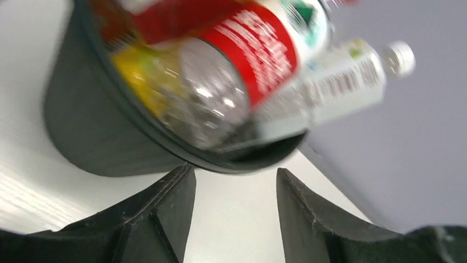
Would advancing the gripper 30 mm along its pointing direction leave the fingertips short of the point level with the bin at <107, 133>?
Yes
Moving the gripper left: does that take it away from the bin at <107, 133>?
No
